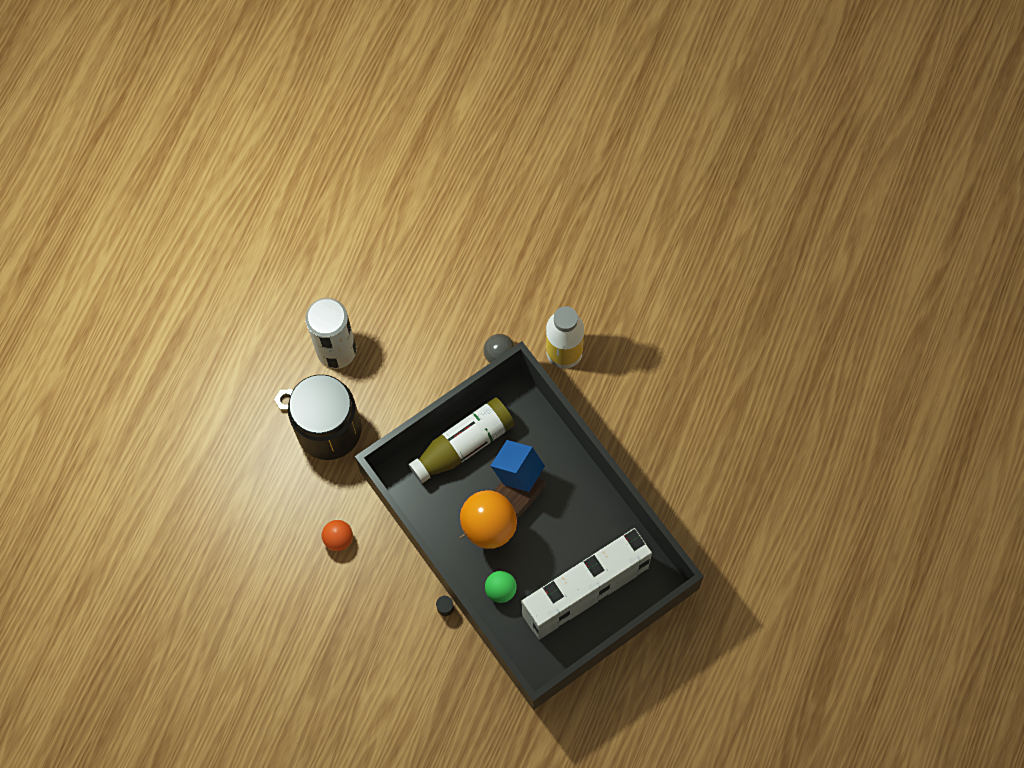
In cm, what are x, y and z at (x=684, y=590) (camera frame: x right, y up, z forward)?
(21.2, -25.3, 237.8)

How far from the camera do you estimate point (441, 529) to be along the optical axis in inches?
97.66

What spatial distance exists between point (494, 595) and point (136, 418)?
530mm

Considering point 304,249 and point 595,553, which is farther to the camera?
point 304,249

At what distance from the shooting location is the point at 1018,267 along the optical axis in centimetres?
258.3

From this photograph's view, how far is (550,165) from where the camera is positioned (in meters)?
2.64

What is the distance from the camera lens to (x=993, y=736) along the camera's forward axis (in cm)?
239.2

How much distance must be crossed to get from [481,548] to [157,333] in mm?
522

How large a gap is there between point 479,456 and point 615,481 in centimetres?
18.2

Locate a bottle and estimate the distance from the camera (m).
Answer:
[564, 338], 2.451 m

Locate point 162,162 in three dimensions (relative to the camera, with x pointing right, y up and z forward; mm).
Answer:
(-477, 303, 2648)

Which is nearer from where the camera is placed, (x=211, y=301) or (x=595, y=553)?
(x=595, y=553)

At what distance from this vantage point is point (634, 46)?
8.833ft

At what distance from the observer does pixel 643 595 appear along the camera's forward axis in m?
2.45

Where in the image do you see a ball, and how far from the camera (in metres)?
(500, 586), 2.417 metres

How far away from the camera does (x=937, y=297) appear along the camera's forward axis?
8.436 ft

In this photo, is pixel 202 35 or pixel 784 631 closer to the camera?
pixel 784 631

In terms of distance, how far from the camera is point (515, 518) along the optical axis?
2.41m

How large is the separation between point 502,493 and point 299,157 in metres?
0.56
